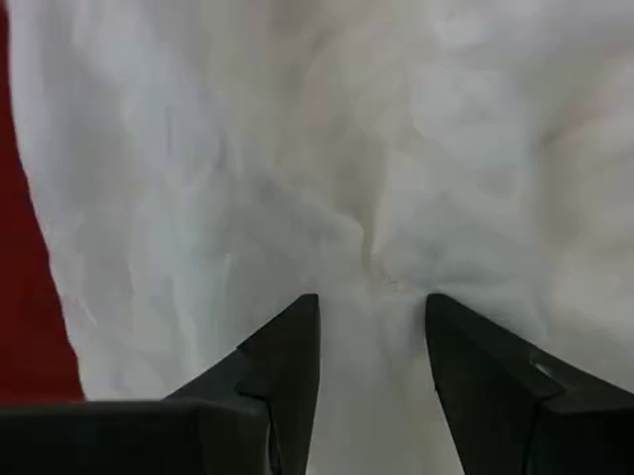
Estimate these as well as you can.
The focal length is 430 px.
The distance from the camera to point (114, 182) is 13.9 centimetres.
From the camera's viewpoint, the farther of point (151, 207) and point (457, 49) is point (151, 207).
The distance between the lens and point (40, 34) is 14.0 centimetres.
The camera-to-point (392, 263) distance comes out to 10.9 centimetres.
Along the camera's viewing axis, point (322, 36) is 10.9 centimetres out.
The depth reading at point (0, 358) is 19.0 centimetres.
